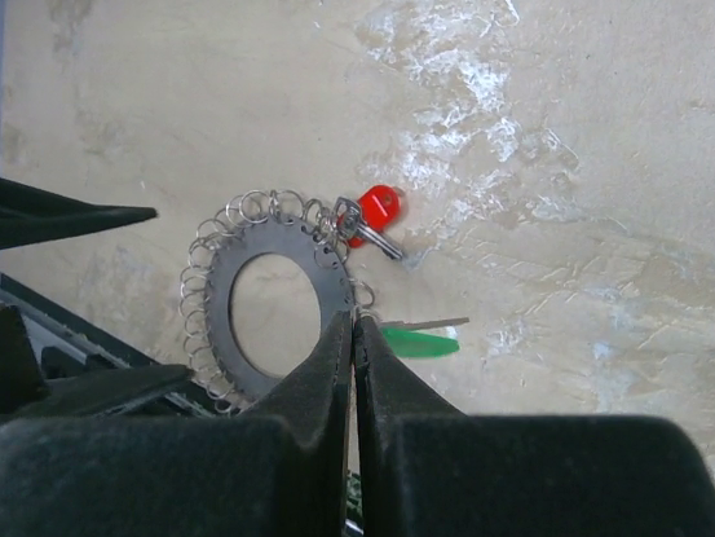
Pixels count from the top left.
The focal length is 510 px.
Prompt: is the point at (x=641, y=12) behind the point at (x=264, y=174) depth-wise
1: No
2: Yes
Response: 1

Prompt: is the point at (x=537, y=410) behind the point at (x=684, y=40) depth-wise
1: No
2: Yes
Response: 2

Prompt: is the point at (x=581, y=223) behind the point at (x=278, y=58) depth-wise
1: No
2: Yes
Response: 1

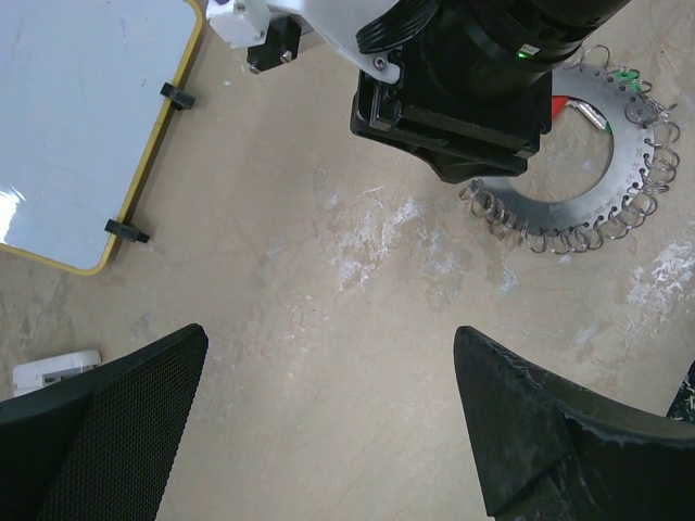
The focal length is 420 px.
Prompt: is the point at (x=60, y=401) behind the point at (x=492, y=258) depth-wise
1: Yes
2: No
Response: 2

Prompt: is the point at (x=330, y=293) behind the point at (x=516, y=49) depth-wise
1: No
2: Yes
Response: 2

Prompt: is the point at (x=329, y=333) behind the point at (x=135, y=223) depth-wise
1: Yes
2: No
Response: 2

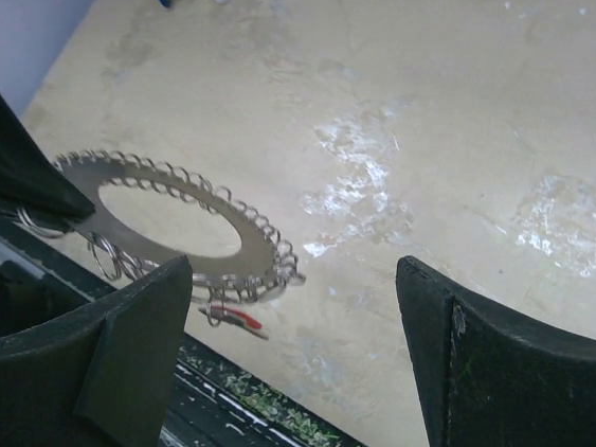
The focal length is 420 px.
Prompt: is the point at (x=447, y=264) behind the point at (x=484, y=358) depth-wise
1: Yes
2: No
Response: 1

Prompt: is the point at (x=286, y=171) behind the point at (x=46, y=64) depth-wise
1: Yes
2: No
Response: 2

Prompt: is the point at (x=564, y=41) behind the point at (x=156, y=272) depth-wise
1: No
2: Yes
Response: 2

